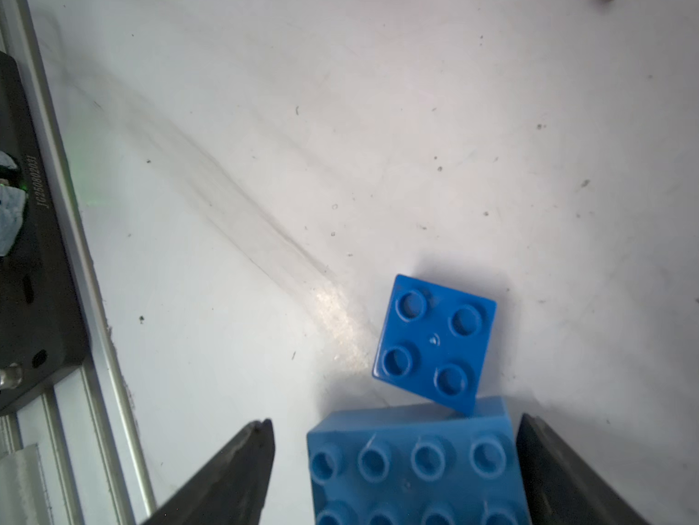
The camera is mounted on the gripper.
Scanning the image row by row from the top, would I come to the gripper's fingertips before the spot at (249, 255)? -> No.
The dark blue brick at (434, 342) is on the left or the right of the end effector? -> Right, I think.
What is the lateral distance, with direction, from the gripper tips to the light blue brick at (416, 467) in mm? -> From here, 6 millimeters right.
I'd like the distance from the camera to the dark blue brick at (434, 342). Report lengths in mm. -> It's roughly 89 millimeters from the lens.
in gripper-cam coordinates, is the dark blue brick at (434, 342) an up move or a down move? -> Needs to go up.
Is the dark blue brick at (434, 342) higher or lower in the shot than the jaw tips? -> In the shot, the dark blue brick at (434, 342) appears higher than the jaw tips.
